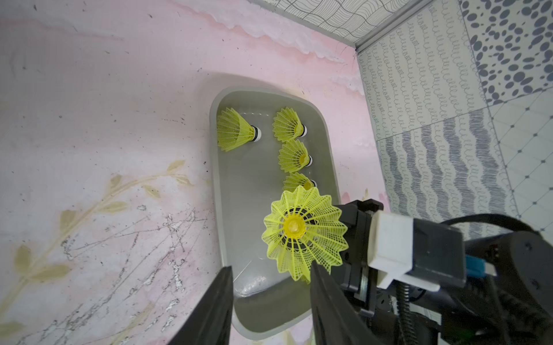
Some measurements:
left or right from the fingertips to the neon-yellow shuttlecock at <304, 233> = right
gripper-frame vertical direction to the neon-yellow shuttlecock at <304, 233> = down
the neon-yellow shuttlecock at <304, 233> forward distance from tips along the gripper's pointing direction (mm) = 49
